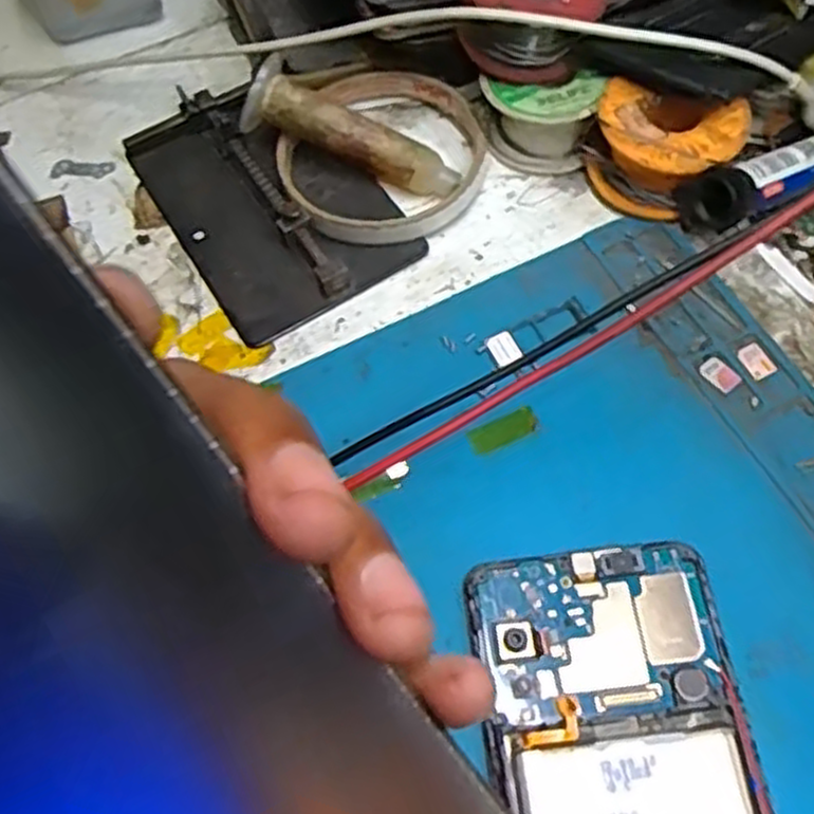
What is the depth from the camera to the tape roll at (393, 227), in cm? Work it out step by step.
Edge pixels: (275, 158), (486, 158)
True span parallel to the image plane ≈ 8.5 cm
Span in pixels = 486 - 275 = 211 px
Focal length ≈ 820 px
Depth = focal length × true span / span in pixels = 820 × 8.5 / 211 = 33.0 cm
